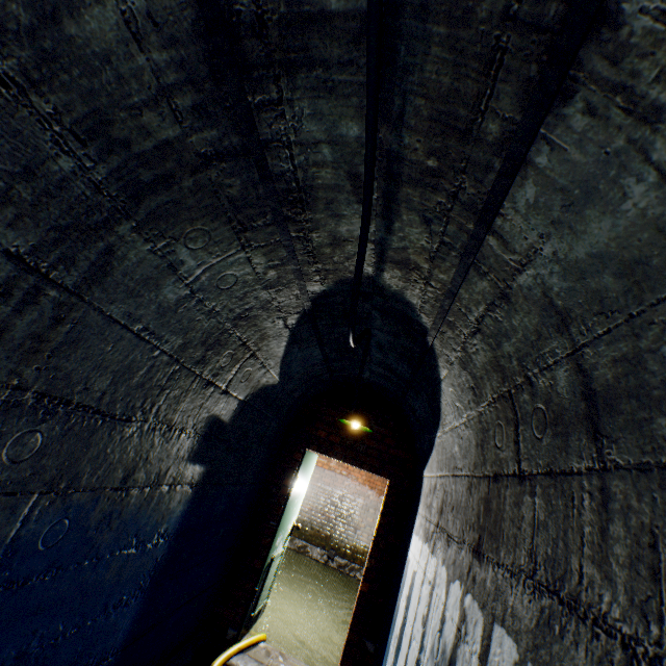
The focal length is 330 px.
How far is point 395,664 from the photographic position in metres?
2.38

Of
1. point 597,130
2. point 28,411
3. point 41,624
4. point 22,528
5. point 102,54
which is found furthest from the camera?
point 41,624

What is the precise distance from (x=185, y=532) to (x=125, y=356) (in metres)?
1.70

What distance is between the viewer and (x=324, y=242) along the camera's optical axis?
1.71 meters

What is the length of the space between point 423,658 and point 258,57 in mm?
2827

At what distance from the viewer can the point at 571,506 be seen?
3.07ft

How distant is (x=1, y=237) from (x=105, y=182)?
32 cm

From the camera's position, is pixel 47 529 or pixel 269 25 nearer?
pixel 269 25

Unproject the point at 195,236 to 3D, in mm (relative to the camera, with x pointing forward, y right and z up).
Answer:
(1417, -587, 410)

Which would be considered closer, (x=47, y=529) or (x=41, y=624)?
(x=47, y=529)

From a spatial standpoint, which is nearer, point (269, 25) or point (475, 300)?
point (269, 25)

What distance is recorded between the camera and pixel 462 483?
2.02 m

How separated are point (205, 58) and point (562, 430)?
1519 mm

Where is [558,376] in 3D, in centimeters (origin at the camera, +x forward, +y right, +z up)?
(107, 72, -14)

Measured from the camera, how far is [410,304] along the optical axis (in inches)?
77.9

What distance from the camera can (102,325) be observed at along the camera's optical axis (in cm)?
129

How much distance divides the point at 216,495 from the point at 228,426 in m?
0.67

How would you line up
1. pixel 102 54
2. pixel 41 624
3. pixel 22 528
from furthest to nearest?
pixel 41 624 → pixel 22 528 → pixel 102 54

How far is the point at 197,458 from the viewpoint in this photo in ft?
7.55

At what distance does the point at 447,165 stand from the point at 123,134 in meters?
1.01

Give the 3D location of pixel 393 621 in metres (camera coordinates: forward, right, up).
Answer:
(2.88, 0.53, -2.49)

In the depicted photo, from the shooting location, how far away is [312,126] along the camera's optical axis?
115 centimetres

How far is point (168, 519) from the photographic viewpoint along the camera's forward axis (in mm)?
2164
